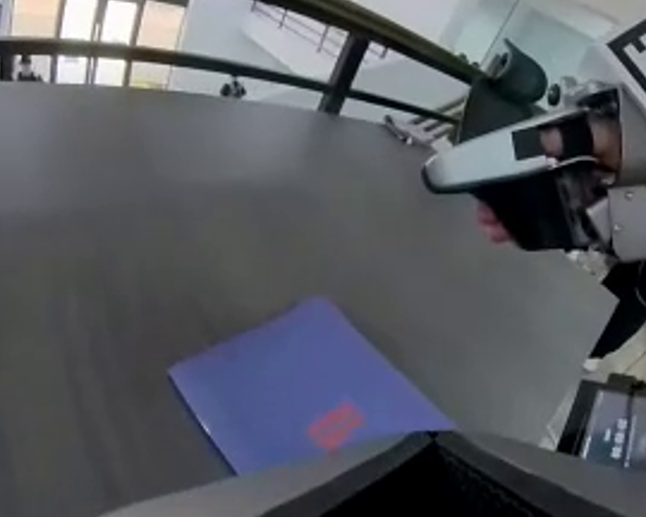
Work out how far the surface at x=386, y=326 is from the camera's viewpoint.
approximately 40.1 cm

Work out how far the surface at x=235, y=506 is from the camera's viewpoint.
approximately 7.1 cm

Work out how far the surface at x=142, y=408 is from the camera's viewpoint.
approximately 26.3 cm

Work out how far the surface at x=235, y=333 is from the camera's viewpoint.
approximately 34.0 cm

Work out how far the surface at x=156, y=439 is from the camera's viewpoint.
approximately 24.8 cm

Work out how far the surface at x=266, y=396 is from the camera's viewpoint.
approximately 29.6 cm

